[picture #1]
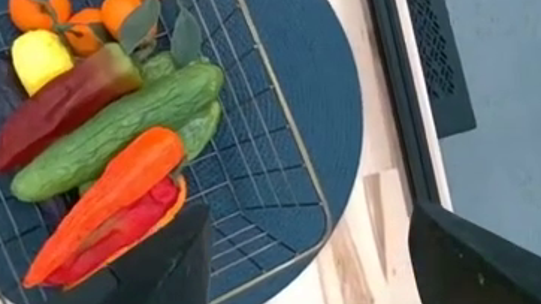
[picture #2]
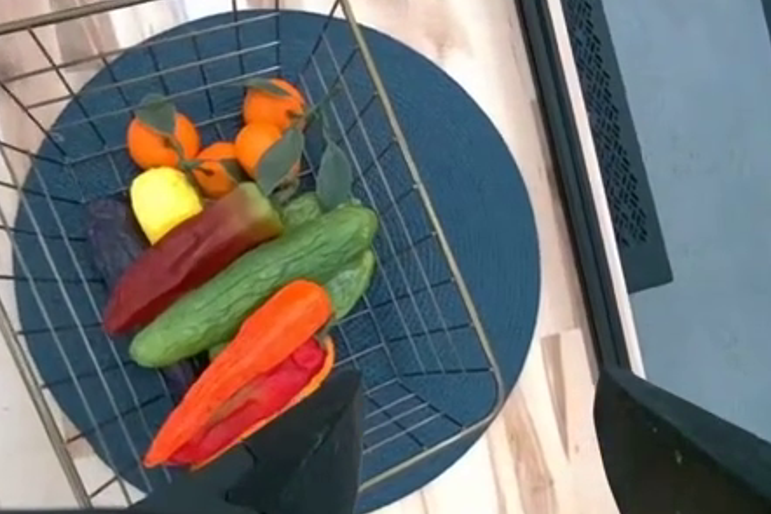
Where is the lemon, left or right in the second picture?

left

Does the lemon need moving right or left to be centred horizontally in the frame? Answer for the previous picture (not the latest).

right

